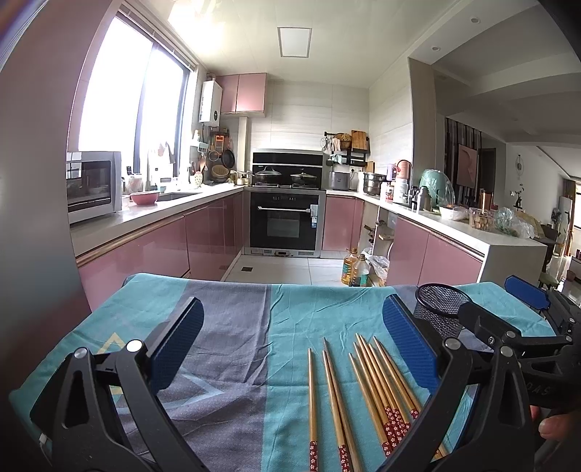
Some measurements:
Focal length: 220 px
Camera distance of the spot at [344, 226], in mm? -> about 2576 millimetres
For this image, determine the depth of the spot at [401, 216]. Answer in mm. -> about 1358 millimetres
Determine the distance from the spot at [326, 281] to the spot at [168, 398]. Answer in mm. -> about 2032 millimetres
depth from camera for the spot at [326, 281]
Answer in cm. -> about 213.1 centimetres
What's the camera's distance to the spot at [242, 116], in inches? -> about 103.7 inches
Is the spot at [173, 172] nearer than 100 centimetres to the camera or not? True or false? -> false
